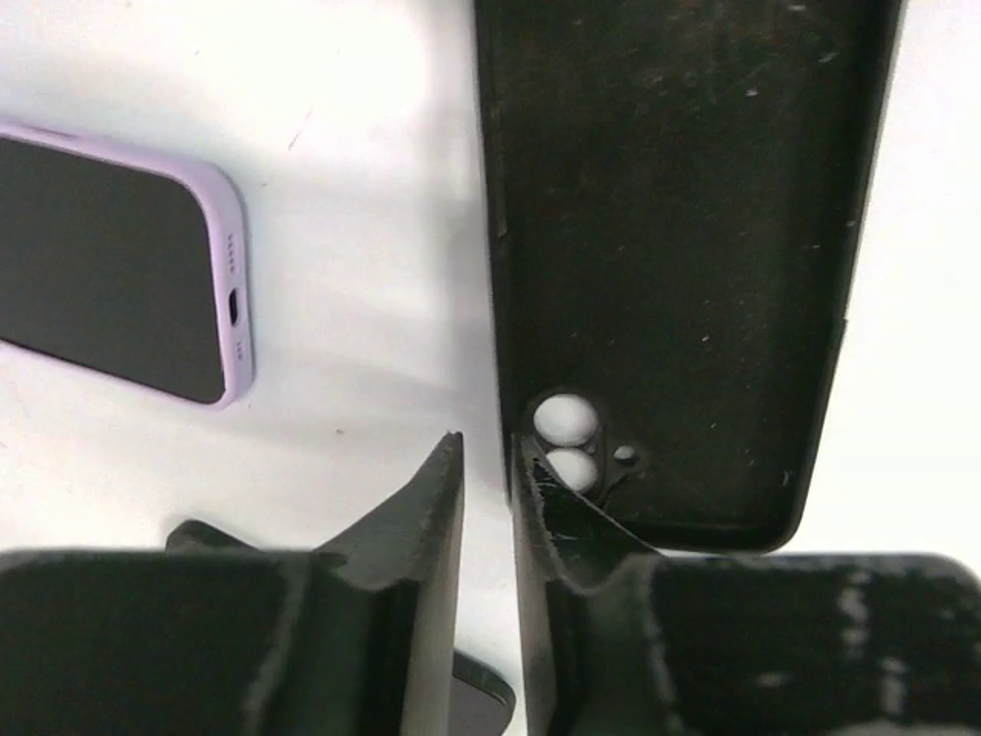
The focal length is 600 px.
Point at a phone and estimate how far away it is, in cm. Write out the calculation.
Pixel: (124, 284)
Edge pixels: (126, 144), (126, 379)
Size in the image = 379 - 144 = 235 px
Real size ~ 6.9 cm
Distance from the camera = focal length * real size / size in the image = 600 * 6.9 / 235 = 17.6 cm
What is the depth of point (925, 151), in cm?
11.3
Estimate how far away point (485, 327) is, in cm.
15.4
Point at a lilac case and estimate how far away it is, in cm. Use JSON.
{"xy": [203, 180], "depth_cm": 15.0}
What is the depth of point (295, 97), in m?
0.141
